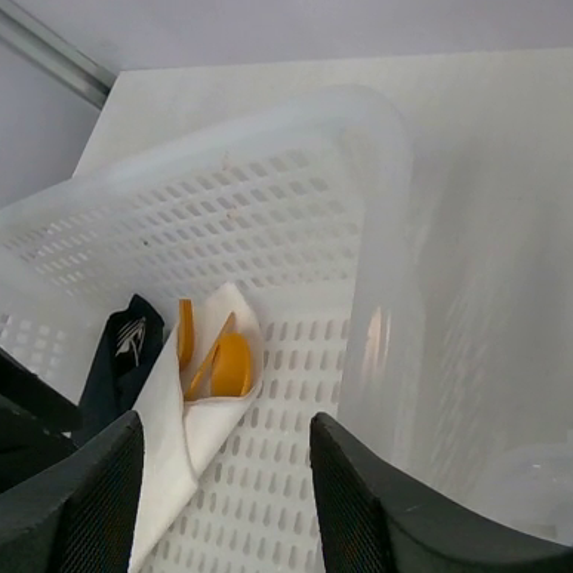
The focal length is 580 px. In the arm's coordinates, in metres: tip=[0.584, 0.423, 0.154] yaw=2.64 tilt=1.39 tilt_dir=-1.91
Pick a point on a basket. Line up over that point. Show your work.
Basket: pixel (264, 202)
Where the gripper would land: (435, 495)
Error right in the picture ≈ -0.033 m
Error up in the picture ≈ 0.128 m
Picture right, in the arm's axes = (cos(yaw), sin(yaw)) = (cos(2.64), sin(2.64)) = (-0.877, 0.481)
Picture up, in the arm's axes = (-sin(yaw), cos(yaw)) = (-0.481, -0.877)
Move = error right × picture right + error up × picture up = -0.033 × (-0.877, 0.481) + 0.128 × (-0.481, -0.877) = (-0.033, -0.128) m
Goal = tip + move = (0.584, 0.423) + (-0.033, -0.128) = (0.551, 0.295) m
Length of the move = √((-0.033)² + (-0.128)²) = 0.132 m
Lined up before moving (within 0.02 m)? 0.132 ≥ 0.02, so no
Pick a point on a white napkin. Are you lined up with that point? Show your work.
White napkin: pixel (185, 433)
Where the gripper would land: (435, 495)
Error right in the picture ≈ -0.124 m
Error up in the picture ≈ 0.048 m
Picture right, in the arm's axes = (cos(yaw), sin(yaw)) = (cos(2.64), sin(2.64)) = (-0.877, 0.481)
Picture up, in the arm's axes = (-sin(yaw), cos(yaw)) = (-0.481, -0.877)
Move = error right × picture right + error up × picture up = -0.124 × (-0.877, 0.481) + 0.048 × (-0.481, -0.877) = (0.086, -0.102) m
Goal = tip + move = (0.584, 0.423) + (0.086, -0.102) = (0.670, 0.321) m
Length of the move = √(0.086² + (-0.102)²) = 0.133 m
Lined up (within 0.02 m)? 0.133 ≥ 0.02, so no
